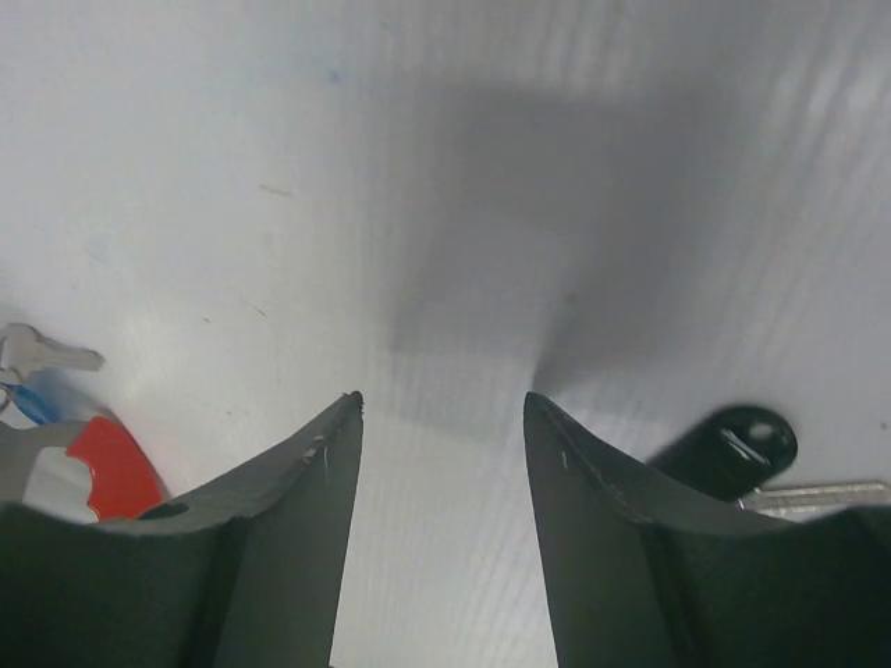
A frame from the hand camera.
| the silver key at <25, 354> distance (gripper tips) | 20.7cm |
